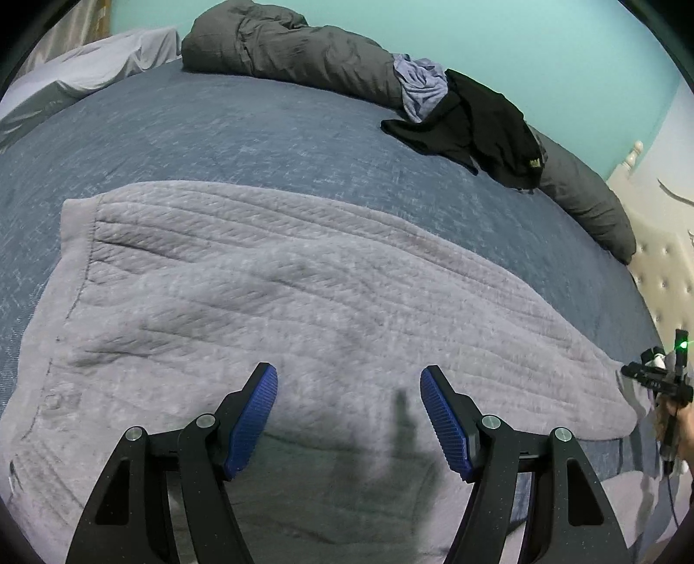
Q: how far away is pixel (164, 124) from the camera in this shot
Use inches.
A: 11.0 in
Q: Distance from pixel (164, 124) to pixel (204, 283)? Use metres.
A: 0.351 m
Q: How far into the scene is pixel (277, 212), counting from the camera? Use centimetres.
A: 19.0 cm
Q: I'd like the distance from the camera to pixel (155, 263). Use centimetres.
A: 13.8 cm
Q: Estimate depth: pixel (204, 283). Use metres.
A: 0.120 m
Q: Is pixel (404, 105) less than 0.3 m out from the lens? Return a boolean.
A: False
